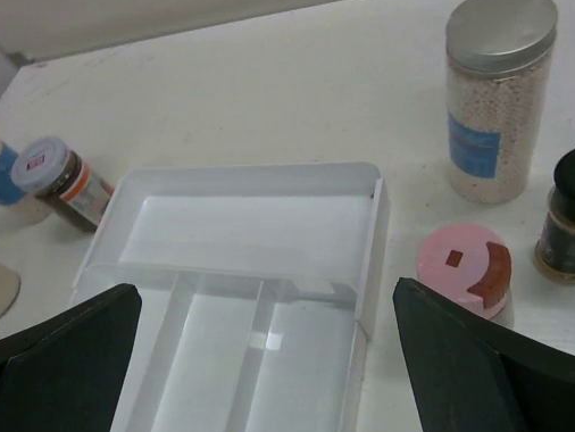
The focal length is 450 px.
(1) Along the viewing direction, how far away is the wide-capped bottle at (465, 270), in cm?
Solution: 22.9
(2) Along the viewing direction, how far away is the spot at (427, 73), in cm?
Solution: 45.7
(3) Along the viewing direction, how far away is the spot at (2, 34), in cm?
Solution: 79.4
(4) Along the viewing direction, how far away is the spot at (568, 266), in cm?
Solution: 29.2
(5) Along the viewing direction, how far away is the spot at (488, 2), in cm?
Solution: 26.4
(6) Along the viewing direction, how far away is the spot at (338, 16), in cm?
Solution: 55.6
